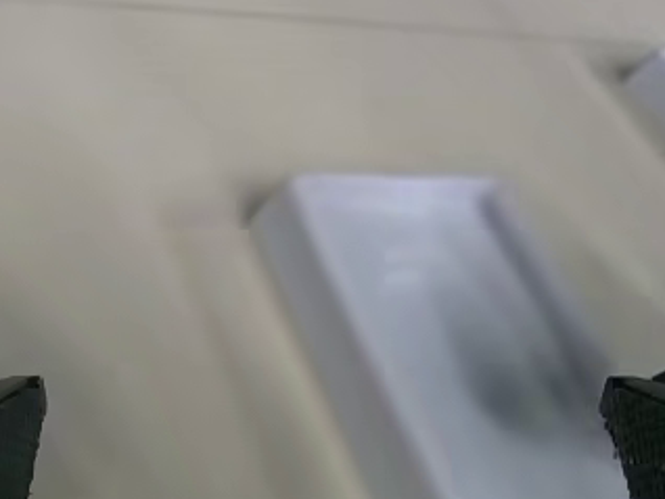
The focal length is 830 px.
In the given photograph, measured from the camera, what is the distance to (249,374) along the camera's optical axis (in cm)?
19.5

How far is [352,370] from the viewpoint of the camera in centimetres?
20.9

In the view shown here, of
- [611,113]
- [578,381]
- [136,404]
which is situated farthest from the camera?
[611,113]

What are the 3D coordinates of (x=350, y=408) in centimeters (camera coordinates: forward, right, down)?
(20.4, 0.4, 4.0)

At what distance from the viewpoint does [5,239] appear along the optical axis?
7.06 inches

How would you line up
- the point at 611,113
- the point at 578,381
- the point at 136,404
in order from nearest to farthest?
the point at 136,404 < the point at 578,381 < the point at 611,113

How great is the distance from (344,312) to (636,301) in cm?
14.8

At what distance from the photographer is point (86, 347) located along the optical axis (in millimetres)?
176

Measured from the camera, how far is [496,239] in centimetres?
28.9

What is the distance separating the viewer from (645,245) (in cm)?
35.8

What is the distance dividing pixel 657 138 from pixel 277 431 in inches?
12.76

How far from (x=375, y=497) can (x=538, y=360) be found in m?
0.087

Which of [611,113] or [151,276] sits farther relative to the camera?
[611,113]

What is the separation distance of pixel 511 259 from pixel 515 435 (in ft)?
0.238

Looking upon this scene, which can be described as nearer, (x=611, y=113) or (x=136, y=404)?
(x=136, y=404)

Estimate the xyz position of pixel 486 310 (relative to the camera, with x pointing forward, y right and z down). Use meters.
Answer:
(0.259, 0.047, 0.019)

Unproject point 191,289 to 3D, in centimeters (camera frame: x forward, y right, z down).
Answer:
(20.2, -3.5, 1.0)

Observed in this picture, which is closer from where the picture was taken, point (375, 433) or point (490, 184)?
point (375, 433)

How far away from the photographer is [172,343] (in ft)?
0.622

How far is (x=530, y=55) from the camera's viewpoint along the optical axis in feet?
1.364

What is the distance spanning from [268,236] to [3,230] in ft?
0.235

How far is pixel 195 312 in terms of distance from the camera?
199 mm
